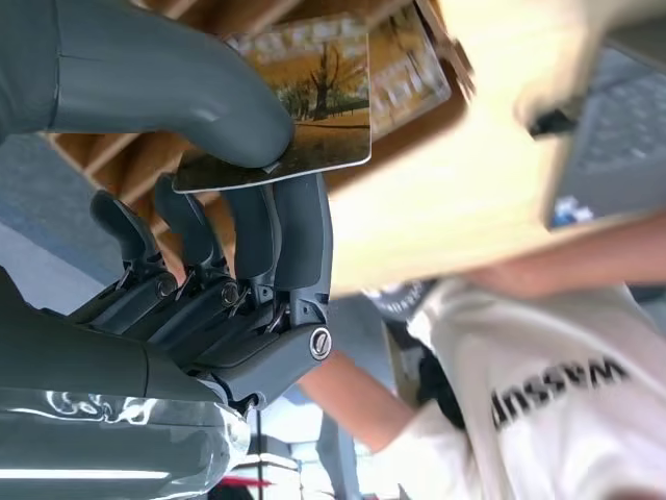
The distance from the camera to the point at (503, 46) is 0.34 metres.
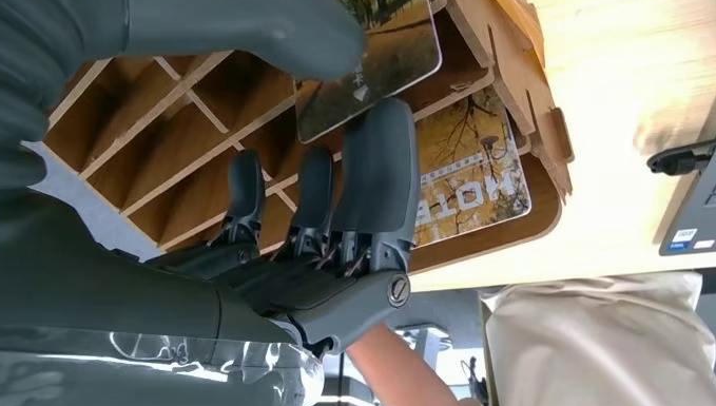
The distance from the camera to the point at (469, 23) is 0.13 metres.
